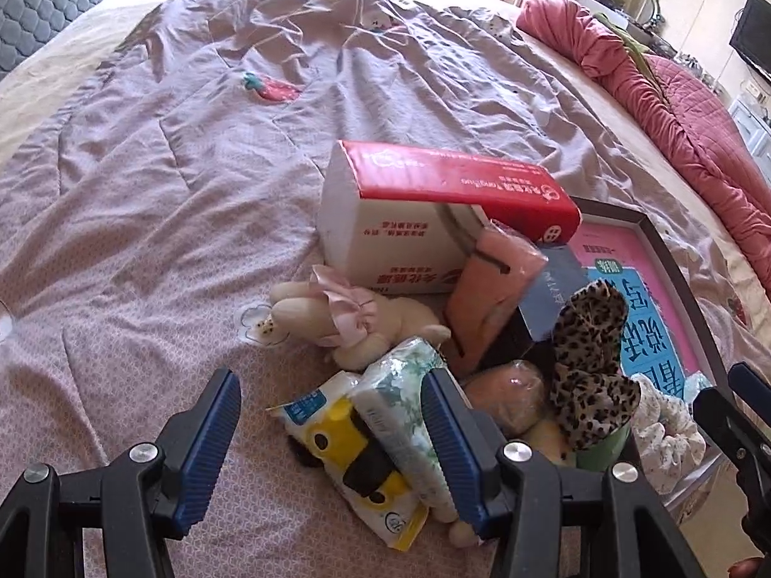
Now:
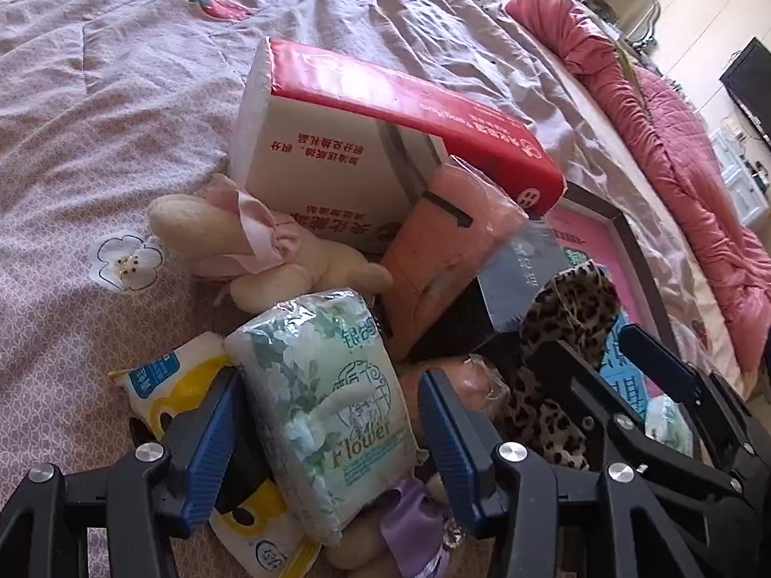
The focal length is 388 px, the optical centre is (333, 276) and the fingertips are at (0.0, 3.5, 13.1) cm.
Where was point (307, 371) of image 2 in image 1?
[414, 401]
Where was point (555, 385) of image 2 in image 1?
[582, 373]
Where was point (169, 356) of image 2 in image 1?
[316, 392]
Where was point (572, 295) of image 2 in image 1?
[588, 306]
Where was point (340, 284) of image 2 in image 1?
[411, 336]
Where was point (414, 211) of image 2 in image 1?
[469, 263]
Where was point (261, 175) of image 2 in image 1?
[357, 254]
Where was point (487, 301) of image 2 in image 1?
[526, 321]
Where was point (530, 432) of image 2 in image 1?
[567, 409]
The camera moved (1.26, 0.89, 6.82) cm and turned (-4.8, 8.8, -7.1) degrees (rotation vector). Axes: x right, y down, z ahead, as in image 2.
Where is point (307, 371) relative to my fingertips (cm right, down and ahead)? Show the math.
In image 1: (414, 401)
Lens distortion: too large to triangulate
Estimated depth ≈ 11.0 cm
Right of the camera = (x − centre x) × depth ÷ focal length = (307 − 333) × 11.0 ÷ 388 = -0.7 cm
Down from the camera = (y − centre y) × depth ÷ focal length = (371 − 276) × 11.0 ÷ 388 = 2.7 cm
From the fingertips = (right, down, depth) − fingertips = (-0.7, 2.7, 11.0) − (0.0, 3.5, 13.1) = (-0.7, -0.8, -2.1) cm
Between the fingers? maybe
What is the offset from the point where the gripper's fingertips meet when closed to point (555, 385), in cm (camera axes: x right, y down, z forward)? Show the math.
In image 1: (582, 373)
Lens distortion: too large to triangulate
Estimated depth ≈ 12.7 cm
Right of the camera ≈ 8.5 cm
Down from the camera ≈ 4.2 cm
From the fingertips = (right, down, depth) − fingertips = (8.5, 4.2, 12.7) − (0.0, 3.5, 13.1) = (8.5, 0.7, -0.4) cm
Between the fingers? no
